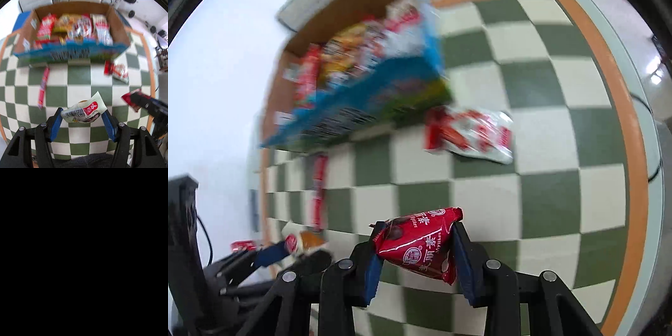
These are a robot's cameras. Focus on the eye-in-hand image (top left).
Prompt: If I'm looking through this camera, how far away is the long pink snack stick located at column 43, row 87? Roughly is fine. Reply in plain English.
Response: About 24 centimetres from the camera.

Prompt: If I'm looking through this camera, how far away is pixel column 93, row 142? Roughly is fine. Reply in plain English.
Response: About 24 centimetres from the camera.

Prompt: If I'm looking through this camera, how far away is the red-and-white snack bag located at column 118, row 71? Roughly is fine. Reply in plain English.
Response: About 26 centimetres from the camera.

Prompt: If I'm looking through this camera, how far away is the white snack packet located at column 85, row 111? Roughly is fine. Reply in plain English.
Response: About 10 centimetres from the camera.

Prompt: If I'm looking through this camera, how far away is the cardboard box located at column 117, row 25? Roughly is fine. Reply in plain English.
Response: About 19 centimetres from the camera.

